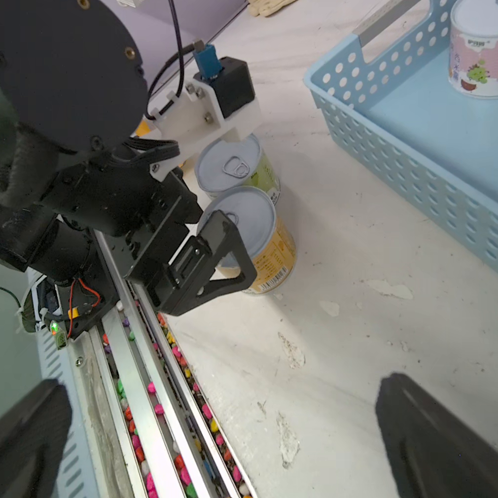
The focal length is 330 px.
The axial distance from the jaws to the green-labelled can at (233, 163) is 25 centimeters.
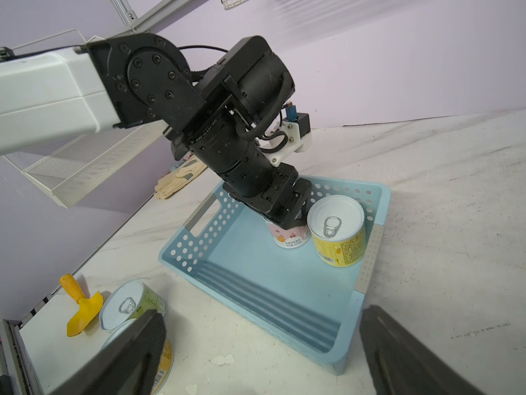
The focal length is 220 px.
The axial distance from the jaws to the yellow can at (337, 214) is 20 centimeters.
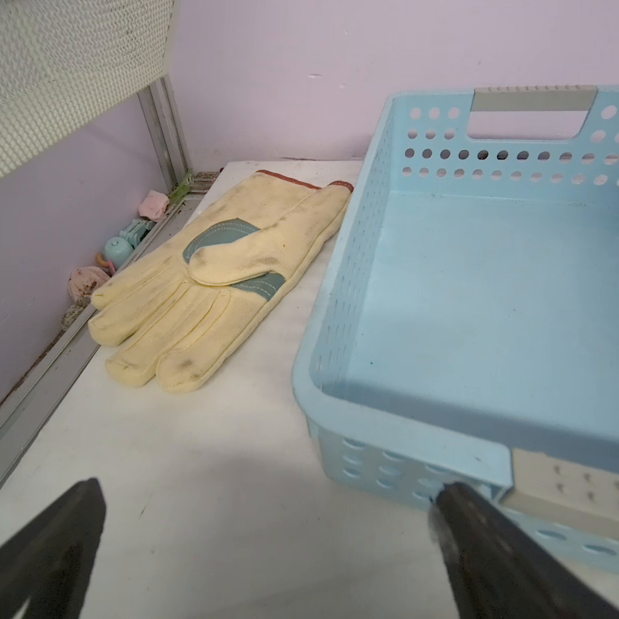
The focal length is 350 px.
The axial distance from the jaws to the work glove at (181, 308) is 17 centimeters.
